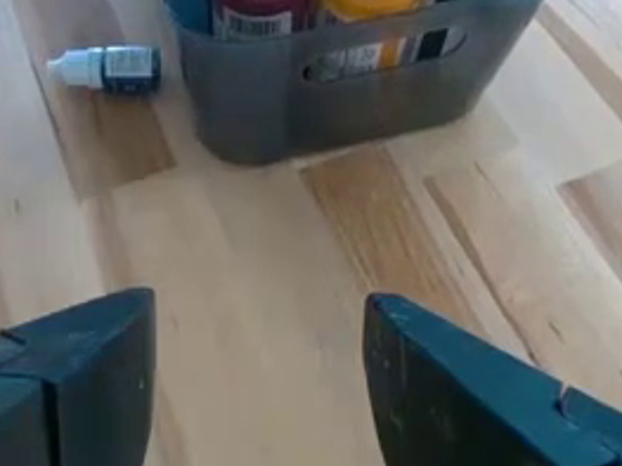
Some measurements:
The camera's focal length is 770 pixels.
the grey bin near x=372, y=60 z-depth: 25.6 centimeters.
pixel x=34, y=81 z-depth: 32.2 centimeters.
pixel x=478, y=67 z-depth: 28.2 centimeters.
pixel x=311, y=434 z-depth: 26.2 centimeters.
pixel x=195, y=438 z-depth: 25.7 centimeters.
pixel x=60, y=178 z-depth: 30.0 centimeters.
